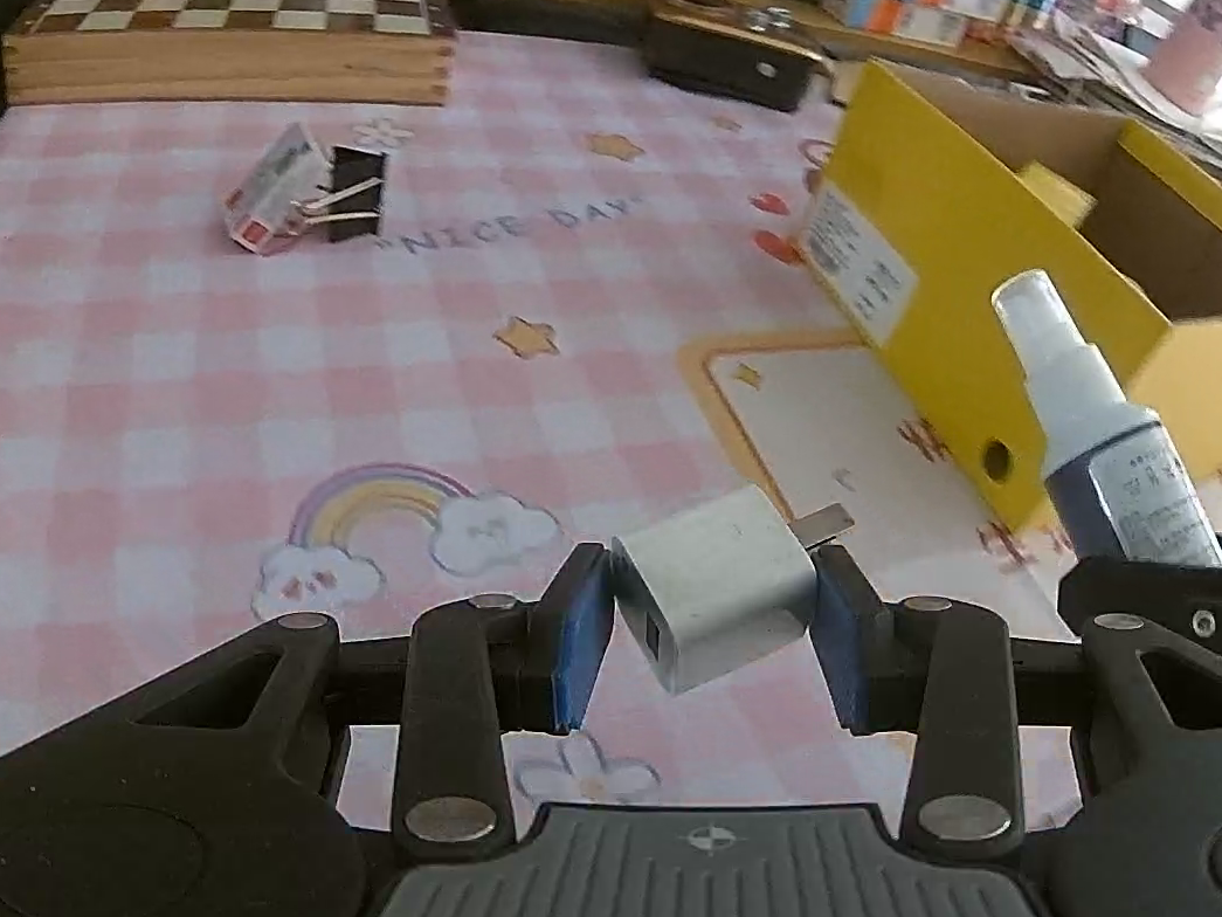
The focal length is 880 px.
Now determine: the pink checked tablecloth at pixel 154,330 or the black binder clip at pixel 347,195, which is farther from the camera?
black binder clip
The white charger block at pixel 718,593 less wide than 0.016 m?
No.
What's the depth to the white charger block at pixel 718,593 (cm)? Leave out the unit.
13.4
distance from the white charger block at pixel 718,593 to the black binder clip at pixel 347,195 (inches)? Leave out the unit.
12.0
